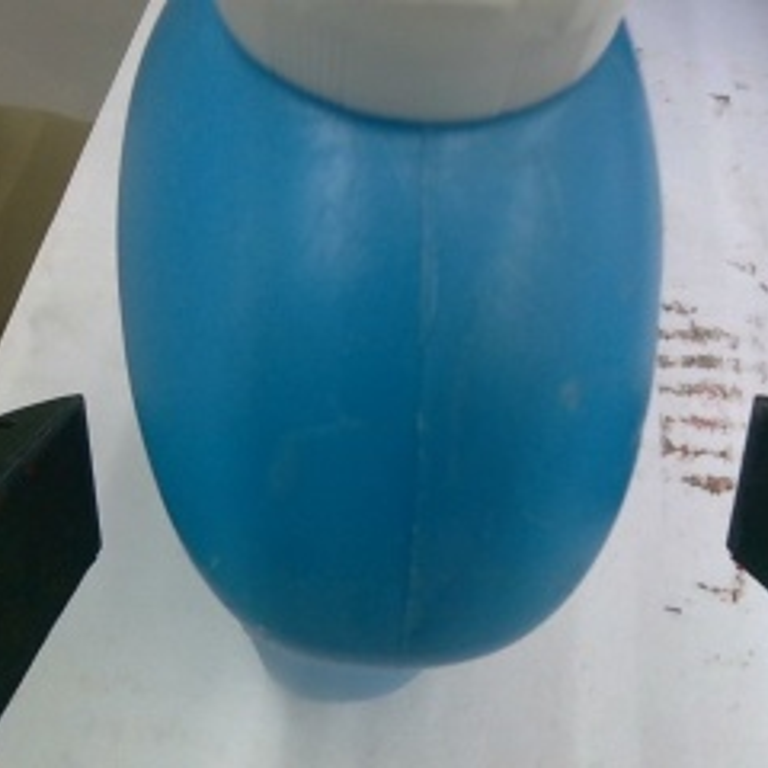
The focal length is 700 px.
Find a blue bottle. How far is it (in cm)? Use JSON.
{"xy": [388, 270], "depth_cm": 5.0}
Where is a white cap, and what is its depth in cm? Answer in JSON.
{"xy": [411, 59], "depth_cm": 4.5}
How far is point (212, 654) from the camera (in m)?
0.20
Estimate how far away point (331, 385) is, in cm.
5.2
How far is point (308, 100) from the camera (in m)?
0.05
